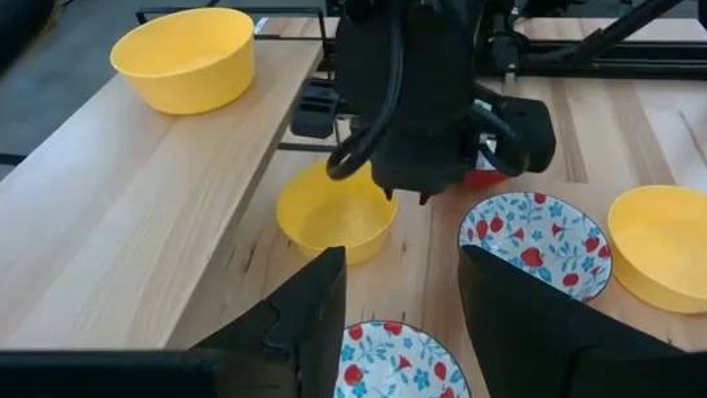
1. How distant is pixel column 356, row 343 from pixel column 614, row 155?
A: 38 centimeters B: 8 centimeters C: 18 centimeters
A
2. Depth-wise, which is further back, pixel column 463, row 162 or pixel column 42, row 353?
A: pixel column 463, row 162 B: pixel column 42, row 353
A
3. Less than 80 centimeters between the lens and pixel column 495, row 217?
A: Yes B: No
A
4. How far do you reckon pixel column 42, row 353 is from pixel column 495, row 217?
A: 39 centimeters B: 83 centimeters
A
